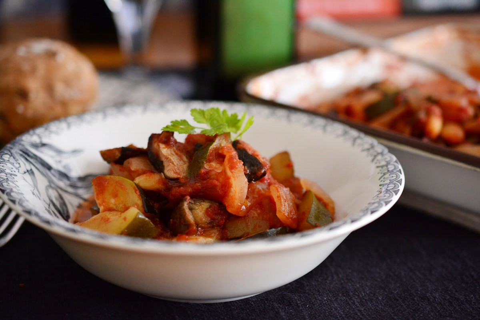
is the parsley leaf garnish closer than 30 inches to the camera
Return a boolean. true
Depth estimate for the dark eggplant skin at column 122, row 153, please. Report lengths in inches. No need to be exact. Spell it out. fourteen inches
Report the depth value at the eggplant piece at column 195, row 216. Report lengths in inches. No need to be exact. Spell it out. thirteen inches
Tell me which of point column 373, row 232 and point column 105, row 199 is more distant from the lens. point column 373, row 232
Which is nearer to the camera, would you say: point column 139, row 222 or point column 136, row 130? point column 139, row 222
Estimate the distance that separates the dark eggplant skin at column 122, row 153 and the parsley leaf garnish at column 212, row 123. Report lengths in inches. No need to be exact. Spell it out. two inches
